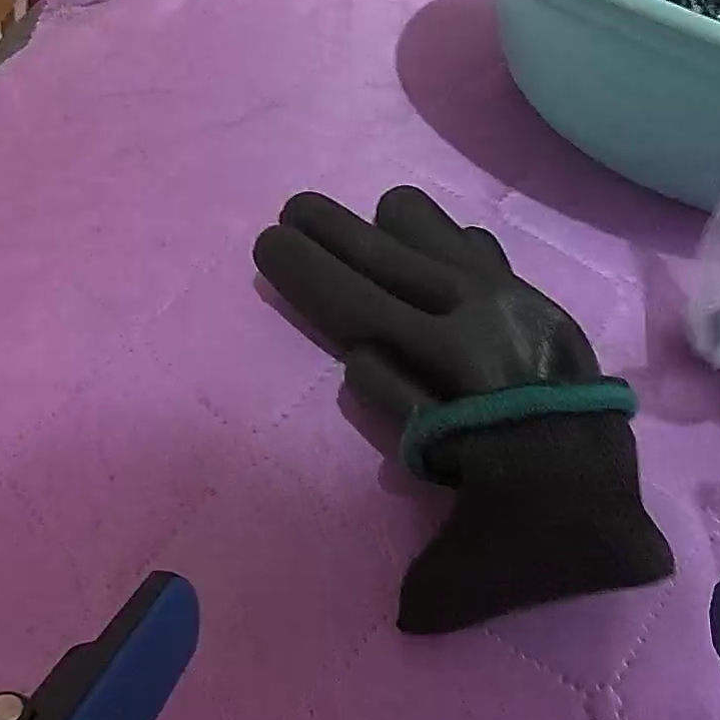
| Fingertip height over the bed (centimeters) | 2.5 |
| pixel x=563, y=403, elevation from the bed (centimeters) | 4.2 |
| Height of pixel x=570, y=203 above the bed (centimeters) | 0.0 |
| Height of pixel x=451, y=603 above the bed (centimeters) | 1.6 |
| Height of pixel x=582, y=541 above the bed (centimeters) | 3.6 |
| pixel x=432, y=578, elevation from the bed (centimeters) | 1.9 |
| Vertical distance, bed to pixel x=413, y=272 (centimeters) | 2.8 |
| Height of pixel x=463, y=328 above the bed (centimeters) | 3.5 |
